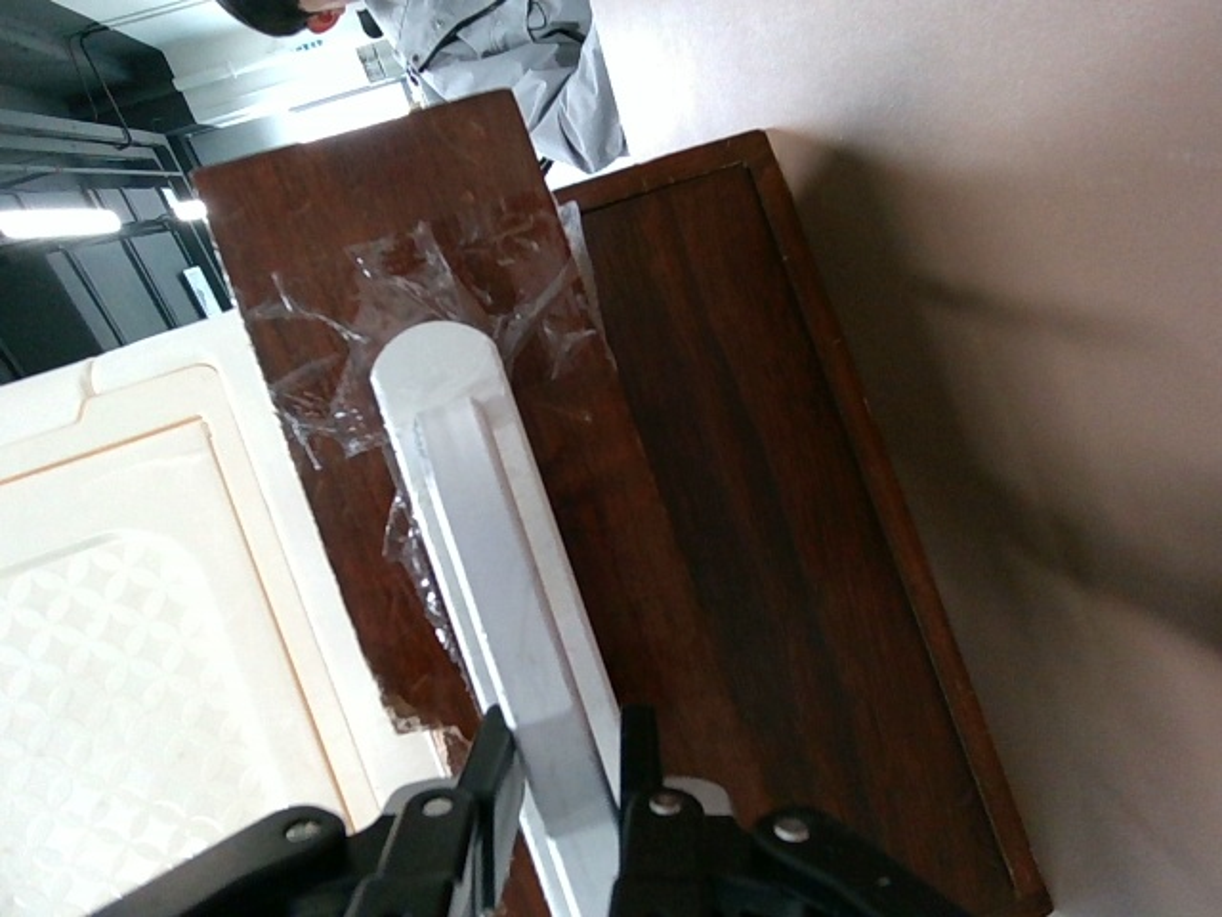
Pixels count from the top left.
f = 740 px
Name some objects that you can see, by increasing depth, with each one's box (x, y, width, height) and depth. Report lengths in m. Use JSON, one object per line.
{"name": "clear plastic wrap", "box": [246, 203, 365, 460], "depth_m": 0.182}
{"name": "white plastic panel", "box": [0, 315, 441, 602], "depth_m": 0.281}

